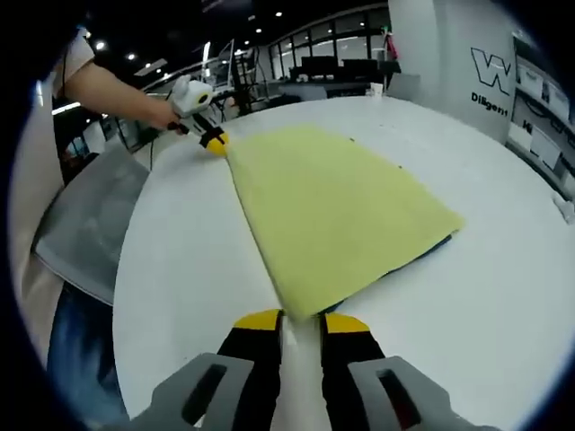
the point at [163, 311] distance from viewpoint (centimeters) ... 13.4
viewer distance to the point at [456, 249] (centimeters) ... 14.4
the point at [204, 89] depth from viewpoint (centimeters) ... 26.6
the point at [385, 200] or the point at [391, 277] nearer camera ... point at [391, 277]
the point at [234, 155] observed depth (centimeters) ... 33.6
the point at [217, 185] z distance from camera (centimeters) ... 27.6
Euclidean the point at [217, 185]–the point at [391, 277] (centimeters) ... 26.6
